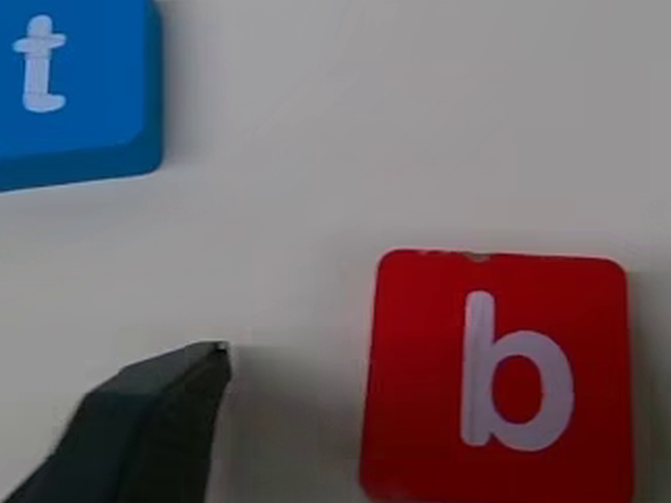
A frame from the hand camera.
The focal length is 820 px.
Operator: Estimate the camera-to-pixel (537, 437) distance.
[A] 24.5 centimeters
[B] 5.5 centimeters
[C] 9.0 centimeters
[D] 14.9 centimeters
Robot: C
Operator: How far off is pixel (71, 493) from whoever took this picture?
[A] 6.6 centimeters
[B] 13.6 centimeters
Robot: A
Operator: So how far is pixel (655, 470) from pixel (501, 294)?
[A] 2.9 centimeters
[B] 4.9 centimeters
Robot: A
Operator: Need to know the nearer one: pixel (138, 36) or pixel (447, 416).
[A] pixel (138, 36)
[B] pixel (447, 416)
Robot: B
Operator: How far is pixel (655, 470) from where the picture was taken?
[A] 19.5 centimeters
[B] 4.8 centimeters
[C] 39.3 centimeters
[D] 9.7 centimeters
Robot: D
